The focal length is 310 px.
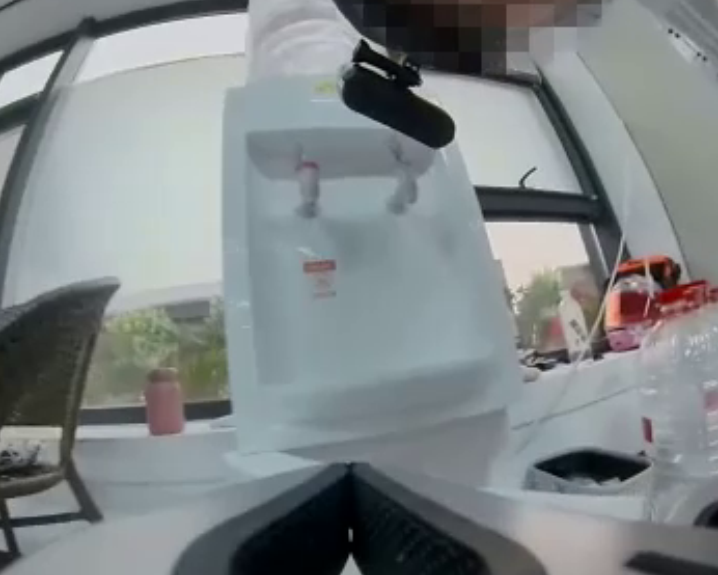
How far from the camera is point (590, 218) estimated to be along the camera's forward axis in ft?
4.383

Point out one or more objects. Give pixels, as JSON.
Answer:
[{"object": "white water dispenser", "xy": [360, 287]}]

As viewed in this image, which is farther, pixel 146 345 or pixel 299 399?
pixel 146 345

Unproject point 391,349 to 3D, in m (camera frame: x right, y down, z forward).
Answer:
(0.034, 0.065, 0.323)

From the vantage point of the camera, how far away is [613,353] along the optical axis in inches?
37.47

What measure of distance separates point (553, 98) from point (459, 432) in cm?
191.5

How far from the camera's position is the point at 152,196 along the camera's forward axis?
39.83 inches

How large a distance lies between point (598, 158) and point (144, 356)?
208.5 cm

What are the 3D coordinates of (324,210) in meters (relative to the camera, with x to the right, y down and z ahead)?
(-0.040, -0.091, 0.364)

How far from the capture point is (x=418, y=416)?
27.1 centimetres

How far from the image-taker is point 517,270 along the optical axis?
4.151 feet

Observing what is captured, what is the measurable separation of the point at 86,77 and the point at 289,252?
1.883 m

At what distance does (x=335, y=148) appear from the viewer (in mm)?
370

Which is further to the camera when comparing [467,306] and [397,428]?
[467,306]

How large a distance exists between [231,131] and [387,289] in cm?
26.4

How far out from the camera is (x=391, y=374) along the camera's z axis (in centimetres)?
26.1

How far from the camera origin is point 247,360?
271mm
